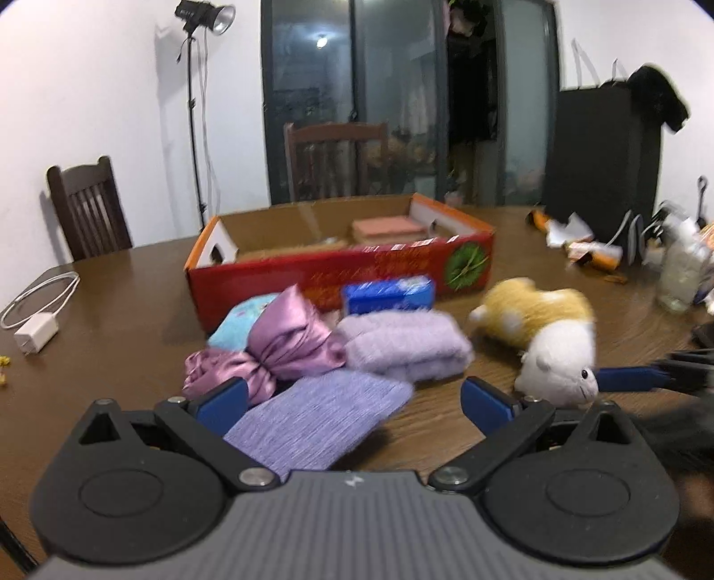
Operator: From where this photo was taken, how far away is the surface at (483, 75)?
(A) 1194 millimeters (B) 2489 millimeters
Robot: (B)
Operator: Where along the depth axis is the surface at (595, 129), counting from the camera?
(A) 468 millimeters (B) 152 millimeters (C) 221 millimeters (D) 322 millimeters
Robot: (A)
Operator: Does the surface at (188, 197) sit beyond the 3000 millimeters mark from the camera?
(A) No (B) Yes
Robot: (A)
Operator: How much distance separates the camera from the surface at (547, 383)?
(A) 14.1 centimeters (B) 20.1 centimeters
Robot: (B)
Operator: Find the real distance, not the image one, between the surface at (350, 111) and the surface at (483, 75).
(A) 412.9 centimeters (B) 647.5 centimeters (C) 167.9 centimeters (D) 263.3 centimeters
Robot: (C)
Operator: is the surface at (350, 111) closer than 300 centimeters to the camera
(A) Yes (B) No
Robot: (A)
